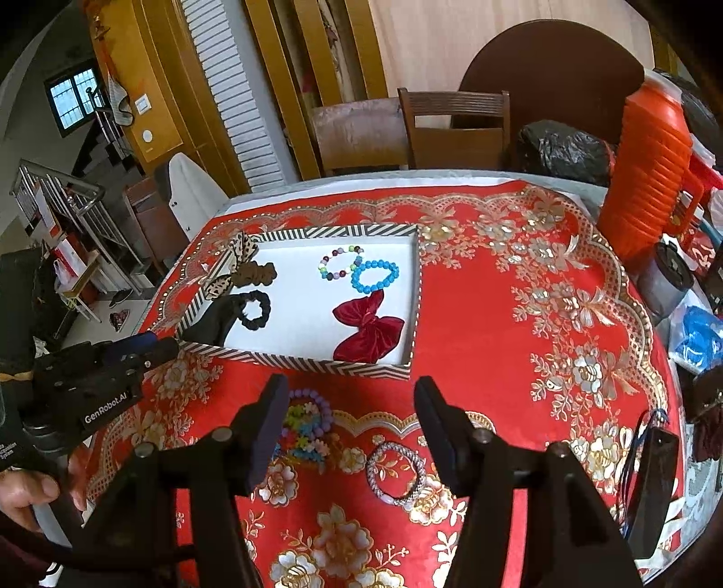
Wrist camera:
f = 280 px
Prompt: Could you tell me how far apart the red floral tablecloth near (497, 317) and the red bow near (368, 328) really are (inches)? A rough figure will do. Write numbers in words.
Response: six inches

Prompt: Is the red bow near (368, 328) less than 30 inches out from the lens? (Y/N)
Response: Y

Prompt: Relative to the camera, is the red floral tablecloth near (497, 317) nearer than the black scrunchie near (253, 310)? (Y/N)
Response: Y

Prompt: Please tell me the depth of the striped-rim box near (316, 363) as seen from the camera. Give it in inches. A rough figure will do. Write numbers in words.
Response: eleven inches

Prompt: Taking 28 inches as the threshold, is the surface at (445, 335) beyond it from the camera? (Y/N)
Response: N

